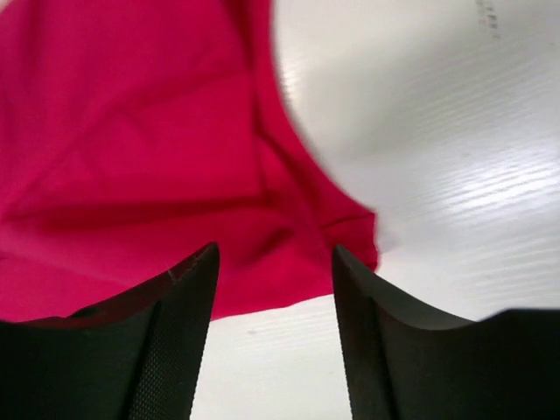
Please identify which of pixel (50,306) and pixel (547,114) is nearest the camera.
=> Pixel (547,114)
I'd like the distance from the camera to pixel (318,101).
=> Approximately 17.8 cm
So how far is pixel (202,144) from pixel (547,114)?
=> Approximately 17.6 cm
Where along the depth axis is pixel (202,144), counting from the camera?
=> Approximately 19.6 cm
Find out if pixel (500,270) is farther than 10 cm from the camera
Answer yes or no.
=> Yes
